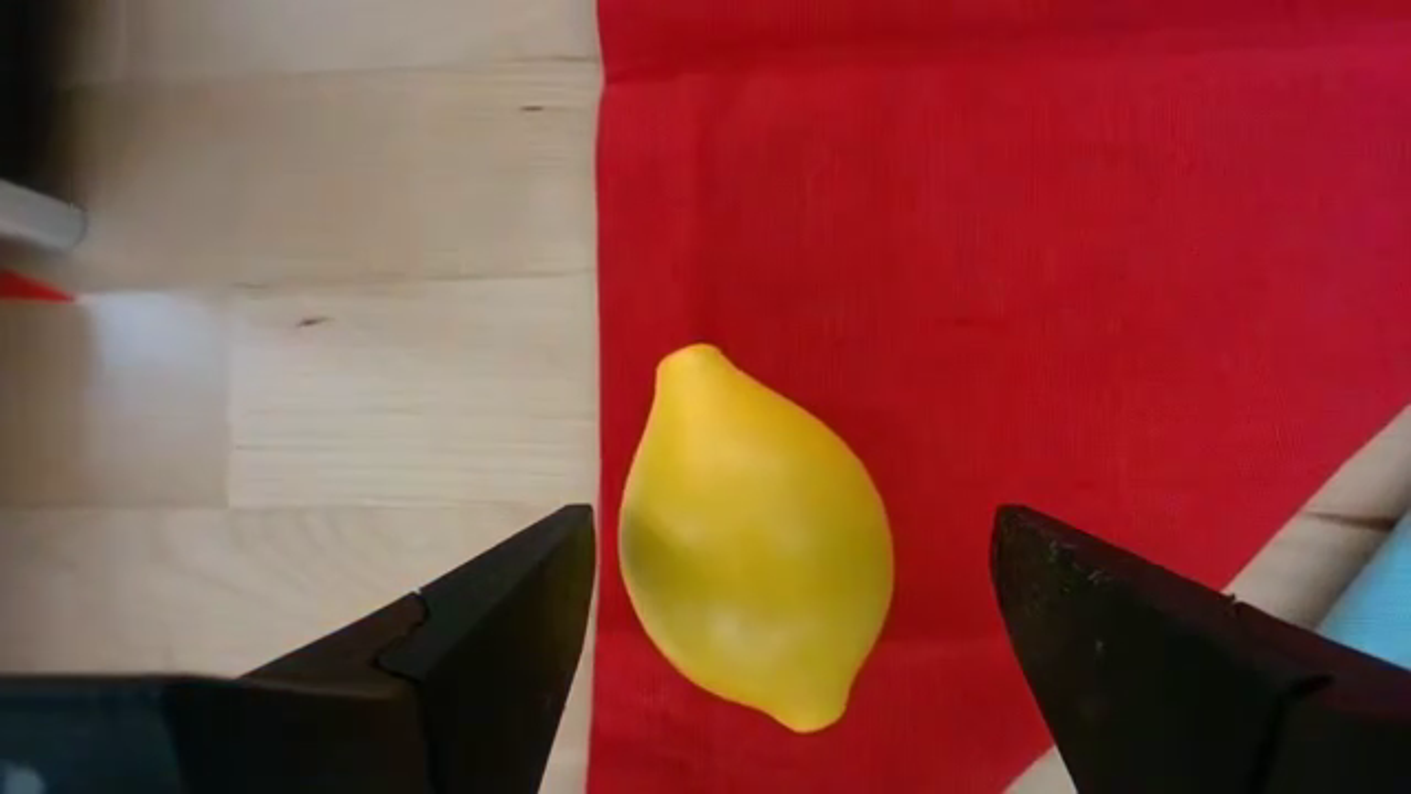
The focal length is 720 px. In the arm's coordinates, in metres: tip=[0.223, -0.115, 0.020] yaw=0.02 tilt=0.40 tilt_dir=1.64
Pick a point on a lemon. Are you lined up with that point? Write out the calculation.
Lemon: pixel (755, 541)
Going straight down, the gripper lands at: (778, 528)
Gap right in the image ≈ -0.004 m
Gap up in the image ≈ -0.001 m
Image right, in the arm's axes = (cos(yaw), sin(yaw)) = (cos(0.02), sin(0.02)) = (1.000, 0.020)
Image up, in the arm's axes = (-sin(yaw), cos(yaw)) = (-0.020, 1.000)
Move = gap right × image right + gap up × image up = -0.004 × (1.000, 0.020) + (-0.001) × (-0.020, 1.000) = (-0.004, -0.001) m
Goal = tip + move = (0.223, -0.115) + (-0.004, -0.001) = (0.219, -0.116) m
Length of the move = √((-0.004)² + (-0.001)²) = 0.004 m
Lined up (within 0.02 m)? 0.004 < 0.02, so yes
